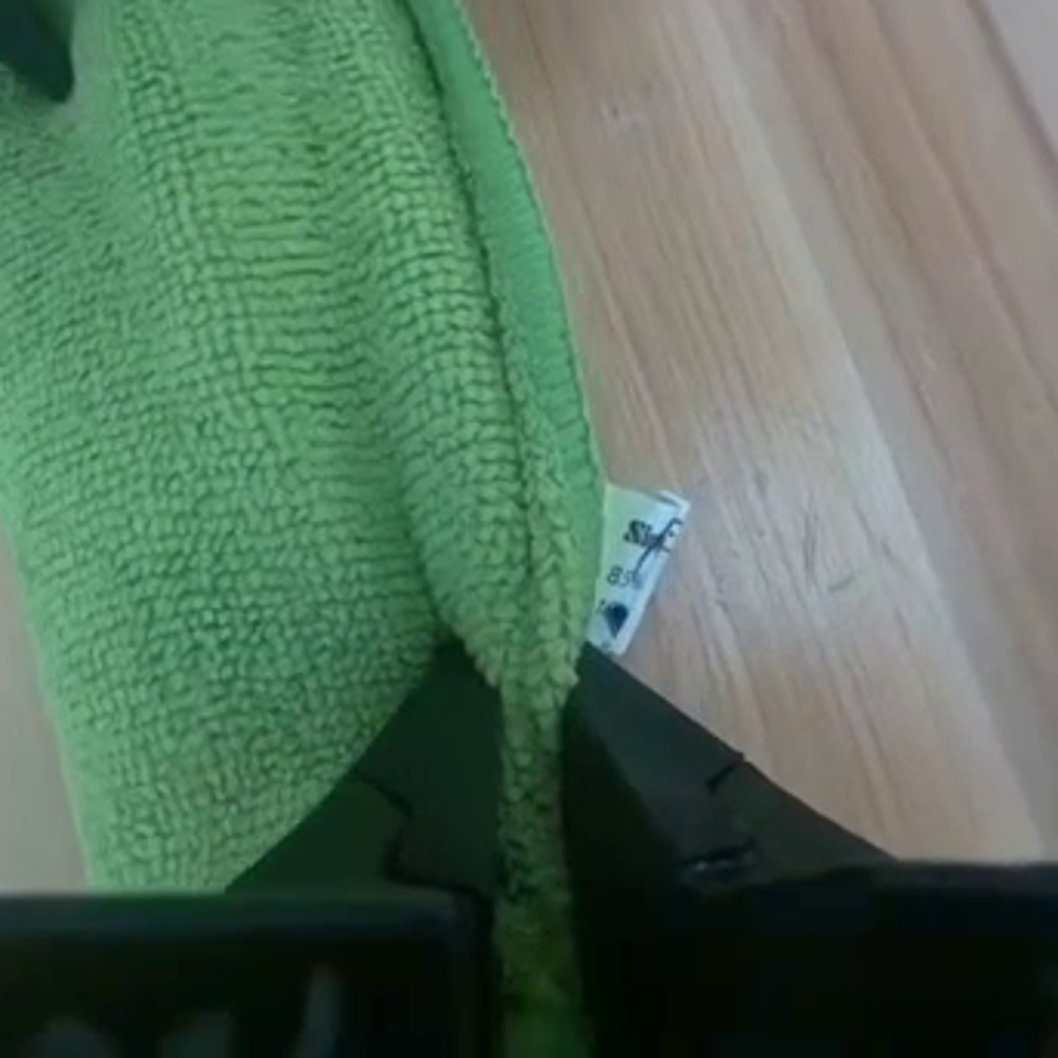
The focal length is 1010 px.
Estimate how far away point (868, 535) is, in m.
0.119
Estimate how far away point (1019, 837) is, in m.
0.111
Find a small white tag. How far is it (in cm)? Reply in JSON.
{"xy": [640, 566], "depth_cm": 12.1}
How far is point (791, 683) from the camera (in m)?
0.117
